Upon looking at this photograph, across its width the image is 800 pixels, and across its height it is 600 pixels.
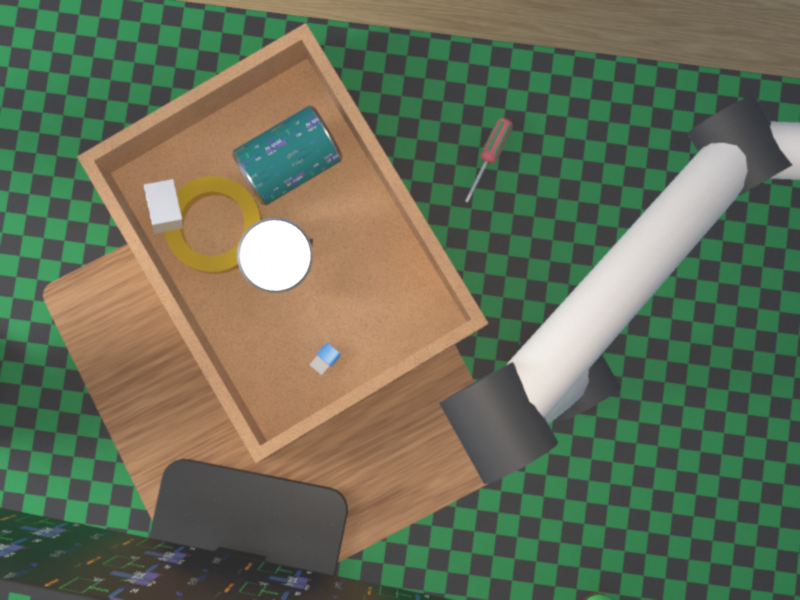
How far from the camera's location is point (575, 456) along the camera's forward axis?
1.29m

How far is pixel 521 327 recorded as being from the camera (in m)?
1.31

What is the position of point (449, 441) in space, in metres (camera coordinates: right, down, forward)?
(0.058, 0.166, 1.297)

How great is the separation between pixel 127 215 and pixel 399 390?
0.37 metres

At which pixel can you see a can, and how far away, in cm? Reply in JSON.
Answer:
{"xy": [287, 155], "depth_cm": 124.9}

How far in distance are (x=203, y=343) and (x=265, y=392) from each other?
0.10 meters

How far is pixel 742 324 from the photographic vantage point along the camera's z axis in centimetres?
130.7

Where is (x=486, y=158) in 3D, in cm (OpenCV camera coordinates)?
(10.2, -16.7, 130.7)

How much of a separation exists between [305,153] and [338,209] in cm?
9.4

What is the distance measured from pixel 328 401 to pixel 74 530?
31.9 cm

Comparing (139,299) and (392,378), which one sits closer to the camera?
(392,378)

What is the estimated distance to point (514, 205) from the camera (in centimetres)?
132.0

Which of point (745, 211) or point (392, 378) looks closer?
point (392, 378)

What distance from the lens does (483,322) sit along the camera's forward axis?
1.23 meters

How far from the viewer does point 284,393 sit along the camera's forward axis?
1.30 metres

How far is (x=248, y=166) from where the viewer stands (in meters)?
1.25

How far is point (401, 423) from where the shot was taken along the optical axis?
4.261ft

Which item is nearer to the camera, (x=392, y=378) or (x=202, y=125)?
(x=392, y=378)
